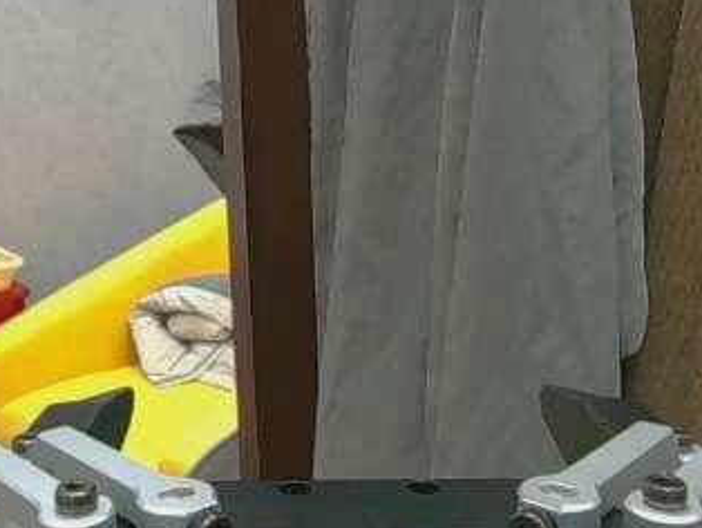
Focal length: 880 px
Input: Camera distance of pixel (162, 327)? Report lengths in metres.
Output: 1.772 m.
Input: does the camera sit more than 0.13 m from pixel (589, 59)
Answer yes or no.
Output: Yes.
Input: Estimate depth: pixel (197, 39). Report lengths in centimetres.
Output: 220.6 cm.
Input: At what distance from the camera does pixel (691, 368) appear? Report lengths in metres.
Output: 0.284 m.
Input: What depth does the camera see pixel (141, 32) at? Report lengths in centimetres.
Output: 209.3 cm.
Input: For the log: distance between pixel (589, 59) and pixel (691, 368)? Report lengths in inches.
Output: 4.3 in.
